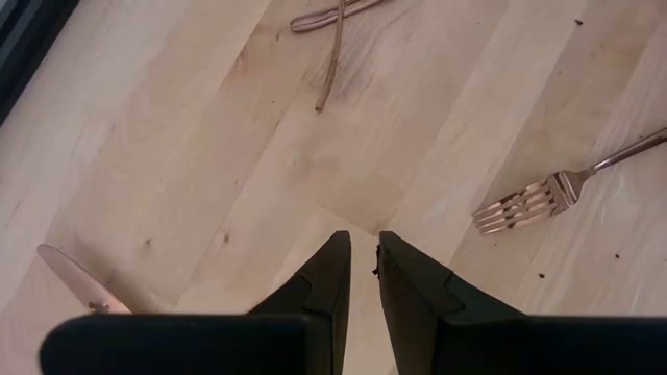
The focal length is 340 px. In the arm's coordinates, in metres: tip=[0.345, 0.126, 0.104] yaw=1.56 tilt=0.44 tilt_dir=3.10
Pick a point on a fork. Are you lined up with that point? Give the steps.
Fork: at (540, 201)
Where the gripper would land: (350, 236)
Offset right in the picture: about 0.125 m
Offset up in the picture: about 0.021 m
Picture right, in the arm's axes = (cos(yaw), sin(yaw)) = (cos(1.56), sin(1.56)) = (0.011, 1.000)
Picture up, in the arm's axes = (-sin(yaw), cos(yaw)) = (-1.000, 0.011)
Move = offset right * picture right + offset up * picture up = 0.125 * (0.011, 1.000) + 0.021 * (-1.000, 0.011) = (-0.020, 0.125) m
New position = tip + move = (0.345, 0.126) + (-0.020, 0.125) = (0.325, 0.251) m
Distance to move = sqrt((-0.020)^2 + 0.125^2) = 0.127 m
Lined up (within 0.02 m)? 0.127 >= 0.02, so no
